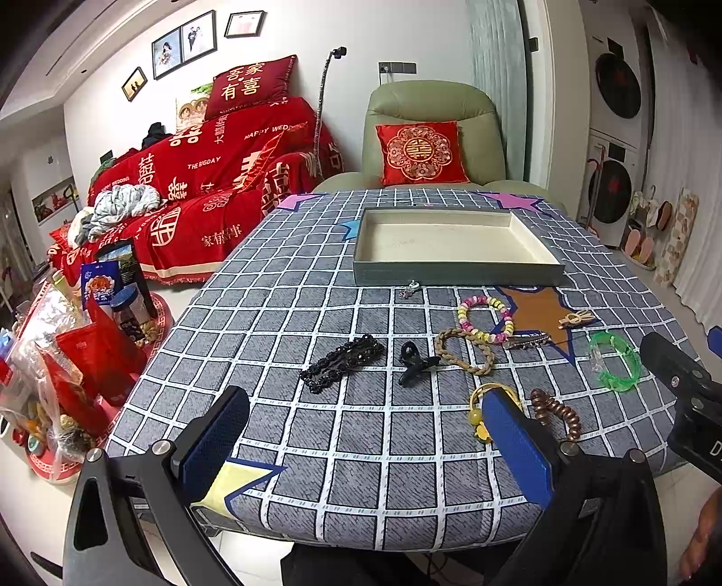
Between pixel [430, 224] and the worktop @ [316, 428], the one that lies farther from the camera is pixel [430, 224].
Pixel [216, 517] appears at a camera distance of fifteen centimetres.
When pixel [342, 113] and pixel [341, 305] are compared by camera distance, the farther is pixel [342, 113].
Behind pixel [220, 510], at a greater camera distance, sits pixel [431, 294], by nineteen centimetres.
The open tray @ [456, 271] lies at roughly thirty-three centimetres from the camera.
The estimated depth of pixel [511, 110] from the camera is one hundred eight centimetres.
